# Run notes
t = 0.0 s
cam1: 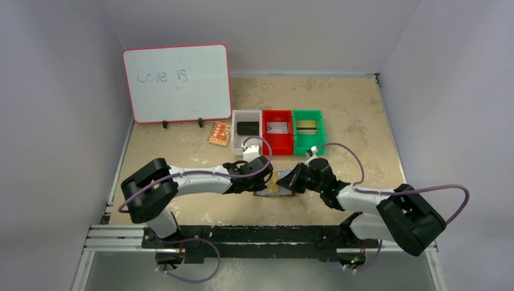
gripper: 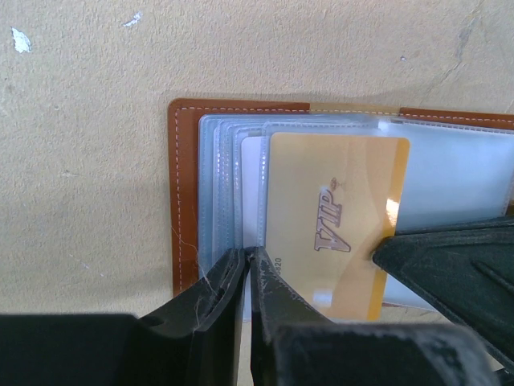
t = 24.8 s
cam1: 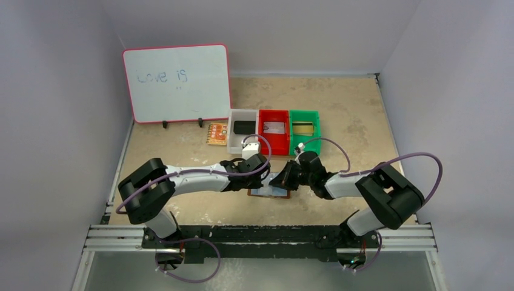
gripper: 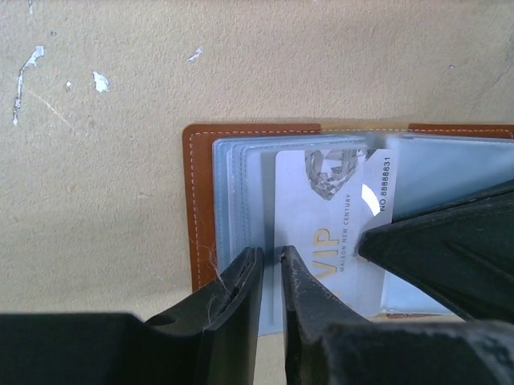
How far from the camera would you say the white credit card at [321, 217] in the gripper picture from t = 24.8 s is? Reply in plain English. It's roughly 15.0 centimetres from the lens.
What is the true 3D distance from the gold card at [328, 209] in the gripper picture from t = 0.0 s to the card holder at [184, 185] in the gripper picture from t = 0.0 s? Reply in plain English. Straight line: 5.9 centimetres.
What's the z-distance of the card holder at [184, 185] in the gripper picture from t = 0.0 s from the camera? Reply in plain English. 14.1 centimetres.
